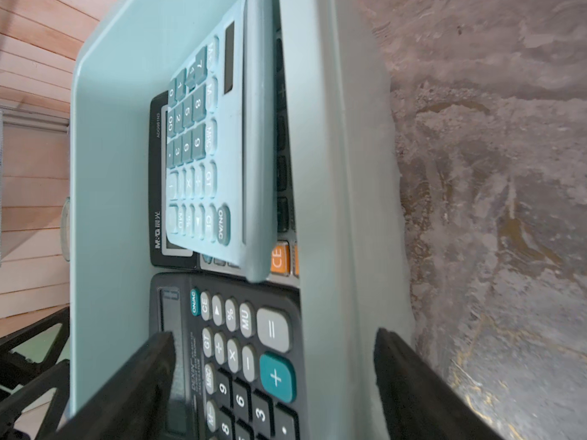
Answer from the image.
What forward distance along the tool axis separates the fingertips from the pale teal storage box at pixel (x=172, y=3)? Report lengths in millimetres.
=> 118 mm.
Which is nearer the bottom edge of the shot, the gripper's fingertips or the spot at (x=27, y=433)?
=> The spot at (x=27, y=433).
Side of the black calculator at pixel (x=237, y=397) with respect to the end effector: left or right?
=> Left.
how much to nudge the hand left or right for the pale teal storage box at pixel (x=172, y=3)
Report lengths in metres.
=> 0.058 m left.
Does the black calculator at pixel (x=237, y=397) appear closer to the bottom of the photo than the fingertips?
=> Yes.
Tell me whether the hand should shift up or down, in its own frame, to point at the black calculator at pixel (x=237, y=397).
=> Down.
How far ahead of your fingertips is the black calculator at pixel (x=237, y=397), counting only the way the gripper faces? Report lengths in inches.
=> 1.2 in.
